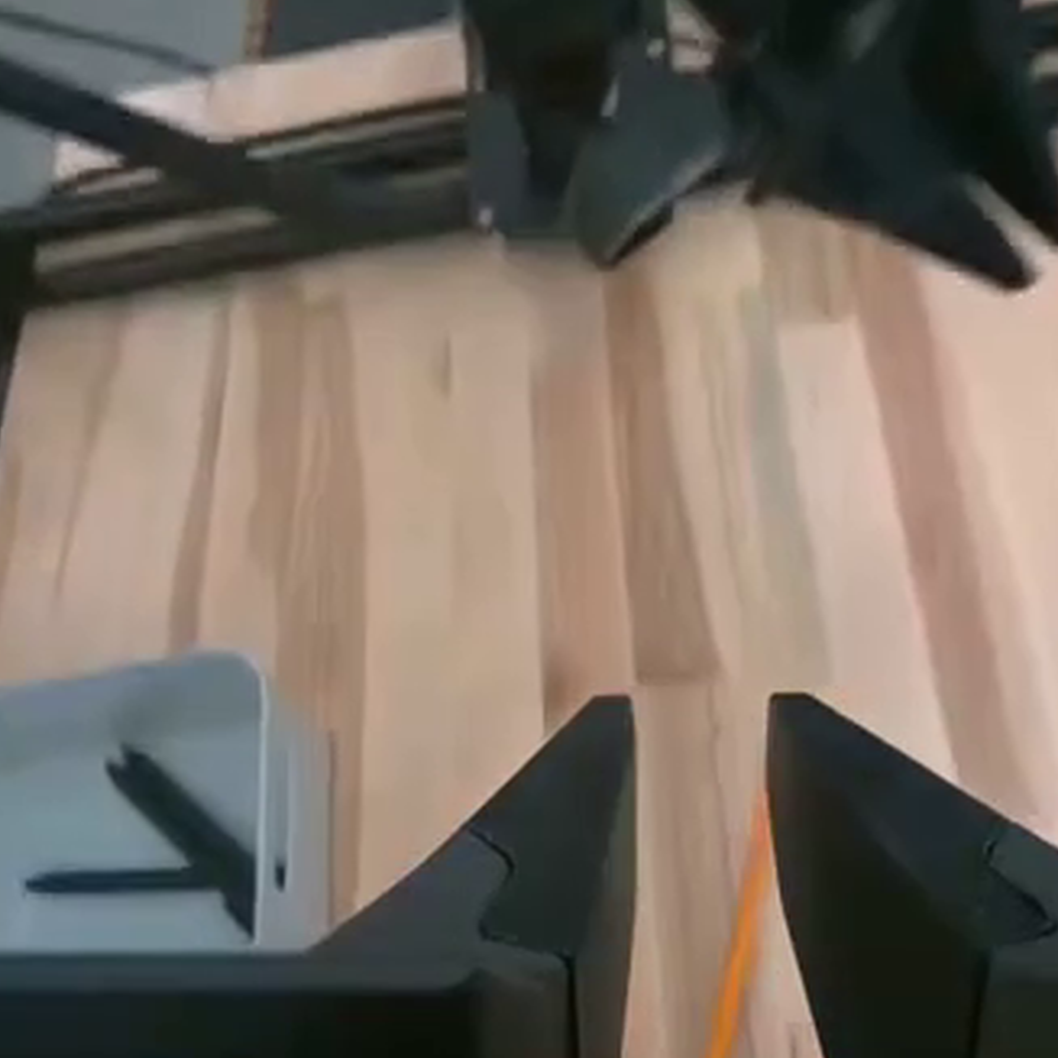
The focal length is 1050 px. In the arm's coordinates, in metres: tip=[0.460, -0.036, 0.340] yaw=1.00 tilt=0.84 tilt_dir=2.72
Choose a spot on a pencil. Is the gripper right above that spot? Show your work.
Pencil: pixel (729, 978)
Spot straight below the gripper: (765, 991)
Gap right in the picture ≈ -0.014 m
Gap up in the picture ≈ 0.004 m
Picture right, in the arm's axes = (cos(yaw), sin(yaw)) = (cos(1.00), sin(1.00)) = (0.540, 0.841)
Picture up, in the arm's axes = (-sin(yaw), cos(yaw)) = (-0.841, 0.540)
Move = gap right × picture right + gap up × picture up = -0.014 × (0.540, 0.841) + 0.004 × (-0.841, 0.540) = (-0.011, -0.010) m
Target = tip + move = (0.460, -0.036) + (-0.011, -0.010) = (0.449, -0.046) m
Distance to move = √((-0.011)² + (-0.010)²) = 0.015 m
Lined up (within 0.02 m)? 0.015 < 0.02, so yes
